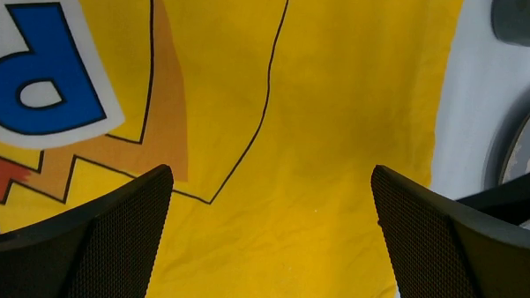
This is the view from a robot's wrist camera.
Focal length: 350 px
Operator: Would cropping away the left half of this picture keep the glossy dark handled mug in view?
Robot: yes
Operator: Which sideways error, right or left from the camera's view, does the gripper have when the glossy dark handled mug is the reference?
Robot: left
